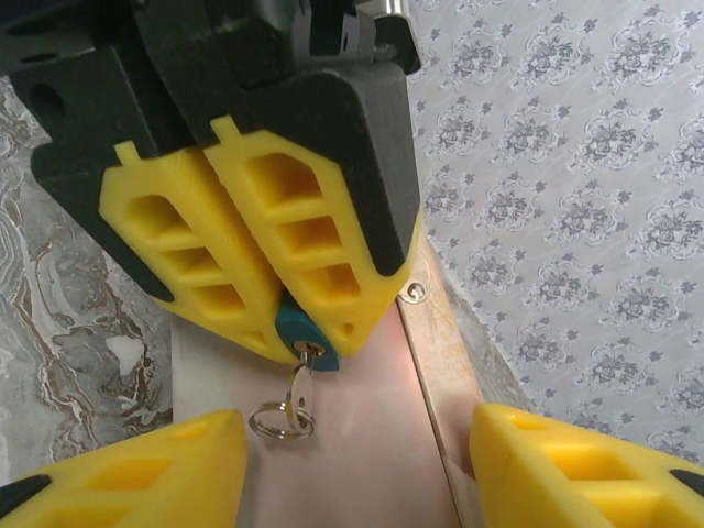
From this vantage point, how far off is the pink box at (363,455)? Measure in centimetres. Round it.

Approximately 10 cm.

From this vantage point, how far off is the key at (306,352)? Measure in centimetres. Round it.

Approximately 10 cm.

From this vantage point, how far off is the point at (415,101)? Measure in centimetres. Round it.

Approximately 53 cm.

From this vantage point, how far off is the point at (624,322)? Measure in centimetres. Round it.

Approximately 46 cm.

From this vantage point, how far off is the point at (466,387)? Measure in centimetres. Round it.

Approximately 10 cm.

From this vantage point, how far off is the point at (493,420)? Measure in centimetres. Round it.

Approximately 8 cm.

Length of the straight line joining the pink box at (363,455) and the key at (306,352)? Measure in centimetres. Round it.

Around 3 cm, point to point.

camera to the point at (196,248) distance pls
Measure in centimetres. Round it.

Close to 8 cm.

